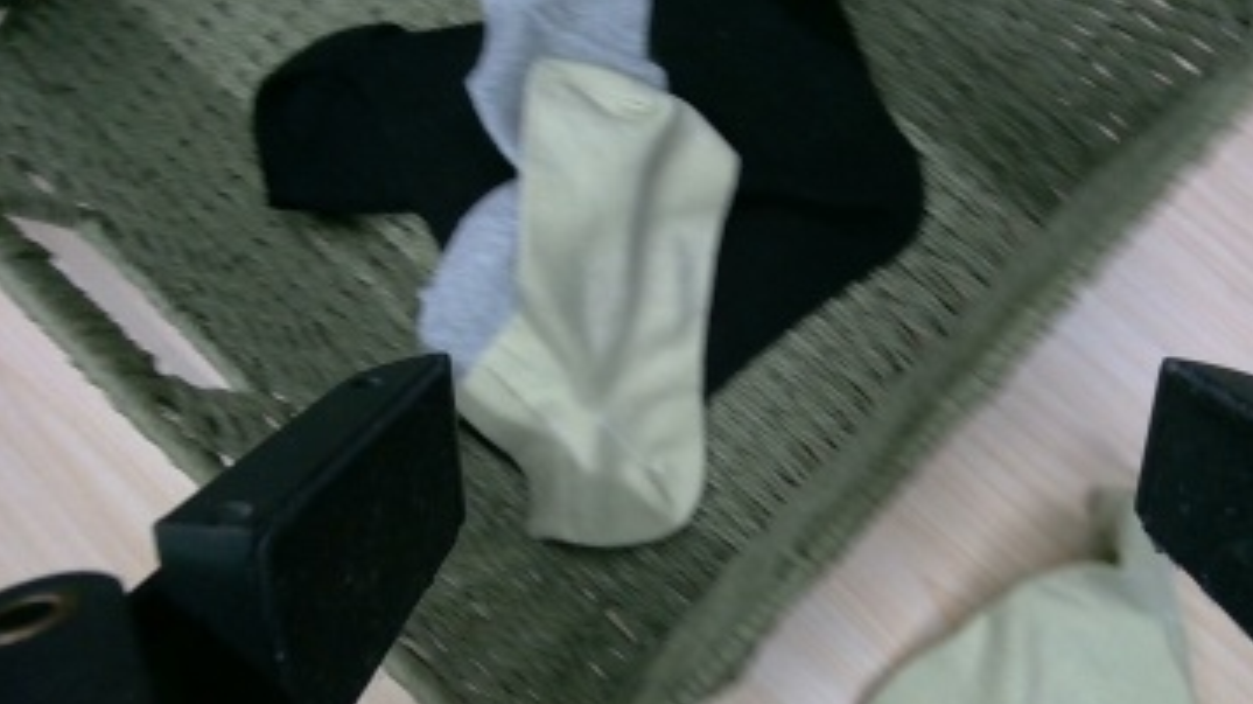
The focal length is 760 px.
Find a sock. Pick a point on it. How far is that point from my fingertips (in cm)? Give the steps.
Where the fingertips would meet: pixel (793, 383), depth ≈ 11.2 cm
Sock: pixel (1051, 681), depth ≈ 27.0 cm
Forward = object depth - fingertip depth = 27.0 - 11.2 = 15.8 cm
Right of the fingertips ≈ 10.5 cm
Down from the fingertips ≈ 11.6 cm
Straight-line distance = √(forward² + right² + down²) = √(15.8² + 10.5² + 11.6²) = 22.2 cm
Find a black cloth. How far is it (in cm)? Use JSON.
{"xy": [372, 138], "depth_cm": 28.8}
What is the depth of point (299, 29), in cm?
30.9
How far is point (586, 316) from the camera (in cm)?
25.3
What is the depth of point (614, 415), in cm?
27.0
